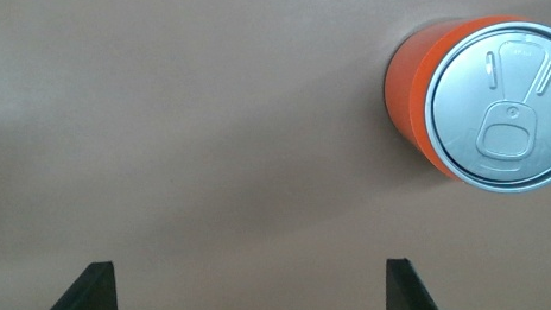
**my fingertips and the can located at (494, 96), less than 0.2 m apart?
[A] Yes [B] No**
[B] No

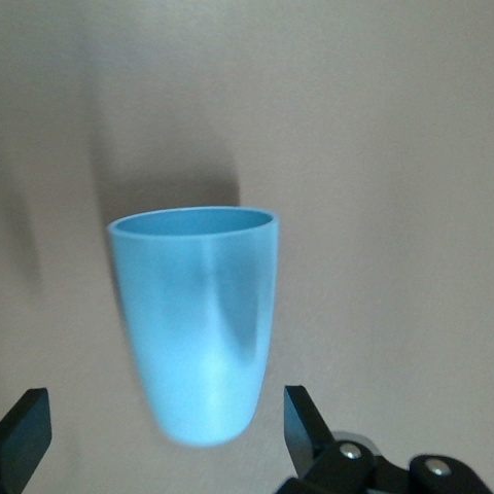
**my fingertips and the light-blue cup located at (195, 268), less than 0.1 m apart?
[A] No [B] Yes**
[B] Yes

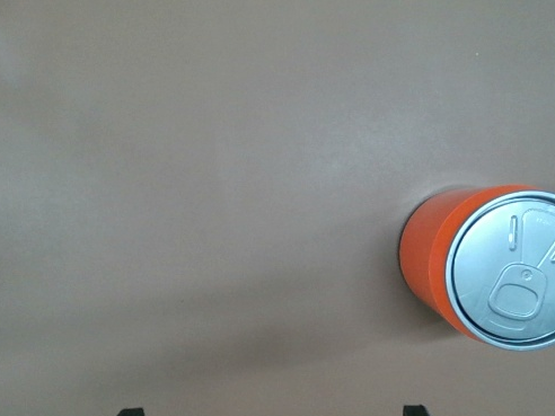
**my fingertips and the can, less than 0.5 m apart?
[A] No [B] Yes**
[B] Yes

